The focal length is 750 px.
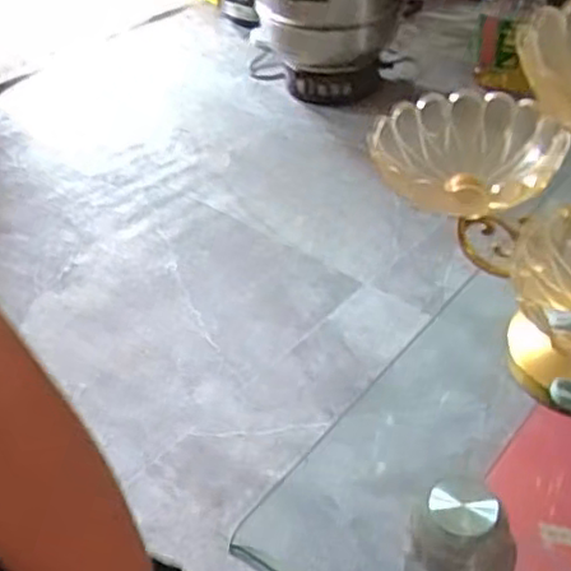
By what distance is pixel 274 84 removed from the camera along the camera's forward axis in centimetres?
188.7

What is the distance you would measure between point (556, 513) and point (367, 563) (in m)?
0.299

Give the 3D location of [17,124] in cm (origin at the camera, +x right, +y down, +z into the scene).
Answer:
(-63.0, -37.7, 182.4)

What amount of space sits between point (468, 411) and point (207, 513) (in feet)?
1.372

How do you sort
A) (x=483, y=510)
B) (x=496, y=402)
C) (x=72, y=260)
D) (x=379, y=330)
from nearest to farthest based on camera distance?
(x=483, y=510)
(x=496, y=402)
(x=379, y=330)
(x=72, y=260)

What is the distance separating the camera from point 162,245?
1.472 m

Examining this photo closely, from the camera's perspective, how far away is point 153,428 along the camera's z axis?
1.178m

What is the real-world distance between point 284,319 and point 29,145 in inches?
31.93

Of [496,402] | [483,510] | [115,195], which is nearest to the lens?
[483,510]

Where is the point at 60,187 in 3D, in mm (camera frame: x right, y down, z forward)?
(-479, -206, 1641)

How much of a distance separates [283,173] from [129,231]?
1.170ft

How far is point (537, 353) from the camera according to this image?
2.070ft

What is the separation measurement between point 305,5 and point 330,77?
0.622 ft

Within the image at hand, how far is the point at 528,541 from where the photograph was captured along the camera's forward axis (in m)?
0.760

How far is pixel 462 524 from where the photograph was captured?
1.780 feet

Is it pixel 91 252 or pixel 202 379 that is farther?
pixel 91 252

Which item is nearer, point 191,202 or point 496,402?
point 496,402

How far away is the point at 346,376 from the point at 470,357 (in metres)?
0.207

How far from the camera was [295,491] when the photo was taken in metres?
1.053

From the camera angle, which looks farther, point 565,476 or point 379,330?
point 379,330

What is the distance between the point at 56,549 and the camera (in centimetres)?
34.9

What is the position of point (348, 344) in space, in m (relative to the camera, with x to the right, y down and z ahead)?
(0.107, 0.101, 1.256)

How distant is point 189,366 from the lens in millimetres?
1240
